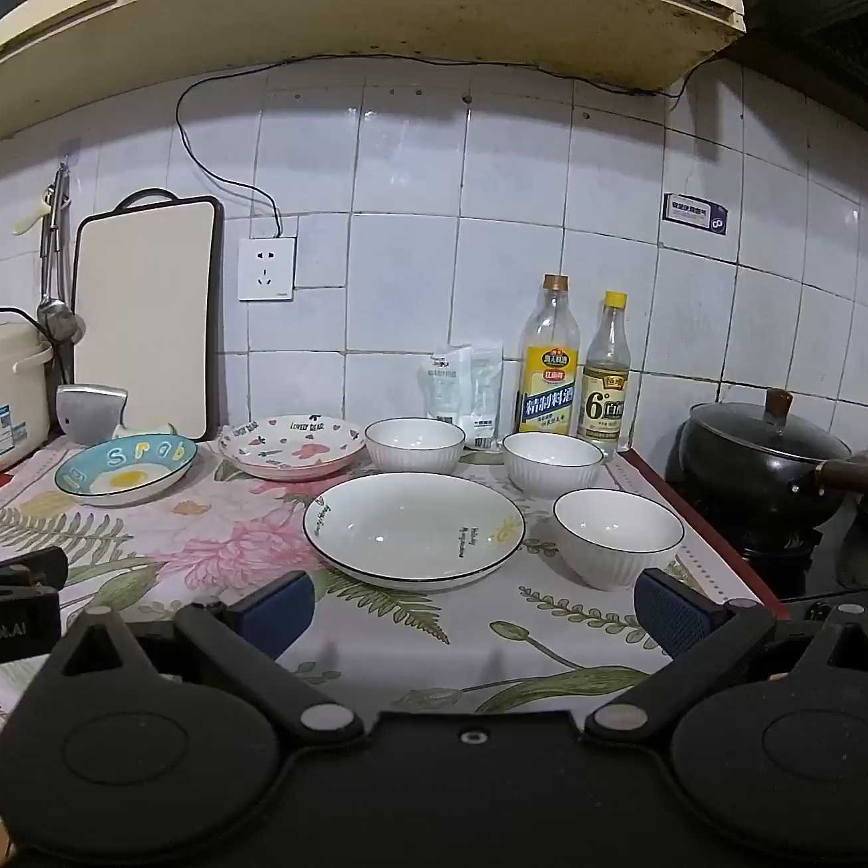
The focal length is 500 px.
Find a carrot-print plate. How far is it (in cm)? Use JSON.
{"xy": [280, 447], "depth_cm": 64.8}
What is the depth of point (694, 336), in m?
0.720
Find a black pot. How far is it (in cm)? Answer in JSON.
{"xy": [766, 465], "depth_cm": 51.0}
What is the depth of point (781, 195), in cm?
63.5
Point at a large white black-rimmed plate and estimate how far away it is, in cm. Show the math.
Position in the image: (399, 531)
Edge pixels: (303, 526), (523, 537)
Size in the image = sqrt((523 - 303)^2 + (537 - 526)^2) = 220 px
True size: about 19.4 cm
Depth = focal length * true size / size in the image = 500 * 19.4 / 220 = 44.1 cm
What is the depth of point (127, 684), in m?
0.054
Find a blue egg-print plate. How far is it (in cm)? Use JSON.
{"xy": [125, 471], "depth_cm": 52.9}
